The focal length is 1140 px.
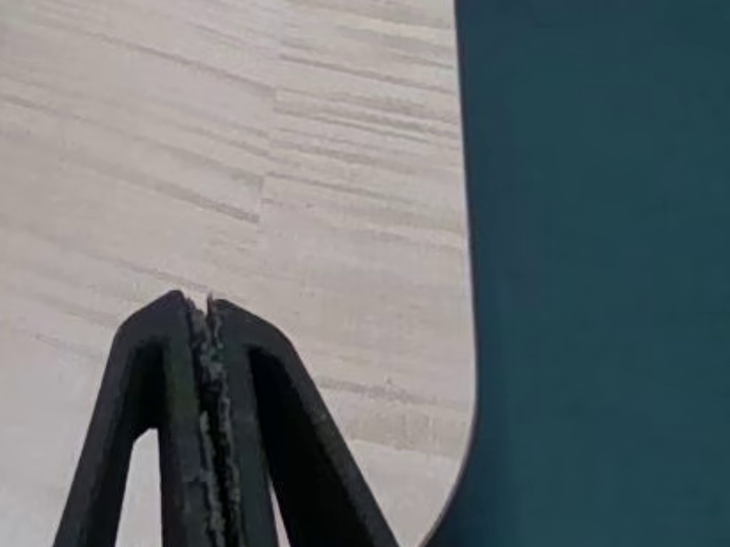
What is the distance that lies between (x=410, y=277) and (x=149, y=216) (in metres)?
0.081

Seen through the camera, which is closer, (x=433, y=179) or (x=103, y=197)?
(x=103, y=197)

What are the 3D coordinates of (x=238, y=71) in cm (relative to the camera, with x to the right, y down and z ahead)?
(-4.6, -7.1, 41.5)

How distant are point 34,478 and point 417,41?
256 mm

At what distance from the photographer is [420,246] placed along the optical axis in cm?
37.0

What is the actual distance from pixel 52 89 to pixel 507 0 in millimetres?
823

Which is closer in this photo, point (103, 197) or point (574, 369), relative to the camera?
point (103, 197)

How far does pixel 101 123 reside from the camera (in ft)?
1.218

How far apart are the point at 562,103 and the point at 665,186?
0.114 meters

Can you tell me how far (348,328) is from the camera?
0.334 meters

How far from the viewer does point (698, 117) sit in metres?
1.080

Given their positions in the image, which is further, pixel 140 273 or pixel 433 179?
pixel 433 179

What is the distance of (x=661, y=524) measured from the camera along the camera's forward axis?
2.398 ft

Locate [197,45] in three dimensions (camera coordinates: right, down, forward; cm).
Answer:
(-6.1, -8.2, 41.9)

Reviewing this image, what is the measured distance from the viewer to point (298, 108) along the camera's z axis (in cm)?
40.6

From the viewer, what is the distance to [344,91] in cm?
42.3

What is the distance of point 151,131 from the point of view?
0.375 m
